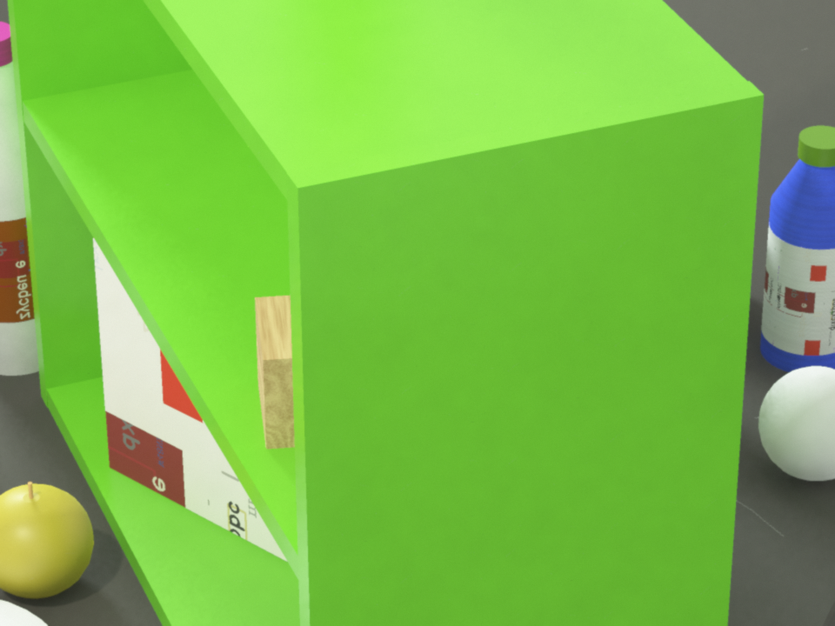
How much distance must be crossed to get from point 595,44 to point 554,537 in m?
0.23

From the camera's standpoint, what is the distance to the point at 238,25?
138.2 cm

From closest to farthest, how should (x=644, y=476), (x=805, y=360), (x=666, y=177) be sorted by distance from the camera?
(x=666, y=177)
(x=644, y=476)
(x=805, y=360)

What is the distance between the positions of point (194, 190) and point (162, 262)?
7.7 centimetres

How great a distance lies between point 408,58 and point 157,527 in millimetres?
478

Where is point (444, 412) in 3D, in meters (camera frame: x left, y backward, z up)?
(-0.012, -1.346, -0.045)

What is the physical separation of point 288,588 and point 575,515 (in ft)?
1.06

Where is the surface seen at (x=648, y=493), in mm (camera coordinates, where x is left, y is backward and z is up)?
(-111, -1418, -86)

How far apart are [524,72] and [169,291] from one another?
30.8 centimetres

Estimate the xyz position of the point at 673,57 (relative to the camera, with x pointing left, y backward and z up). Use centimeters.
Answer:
(-11.7, -135.4, 11.7)

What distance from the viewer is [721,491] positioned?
1436 millimetres

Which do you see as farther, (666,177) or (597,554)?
(597,554)

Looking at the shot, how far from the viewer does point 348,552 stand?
1366 millimetres

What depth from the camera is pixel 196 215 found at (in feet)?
5.38

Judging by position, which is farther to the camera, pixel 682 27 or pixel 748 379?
pixel 748 379

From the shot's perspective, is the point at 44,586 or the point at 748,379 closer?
the point at 44,586

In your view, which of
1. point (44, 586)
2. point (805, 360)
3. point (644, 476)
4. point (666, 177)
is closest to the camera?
point (666, 177)

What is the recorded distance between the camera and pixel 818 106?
2.20 meters

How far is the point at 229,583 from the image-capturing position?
1.69m

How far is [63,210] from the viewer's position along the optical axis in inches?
70.88

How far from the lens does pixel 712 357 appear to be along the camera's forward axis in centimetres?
139.0

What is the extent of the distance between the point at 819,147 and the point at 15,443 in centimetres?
53.0

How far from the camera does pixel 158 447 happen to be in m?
1.75
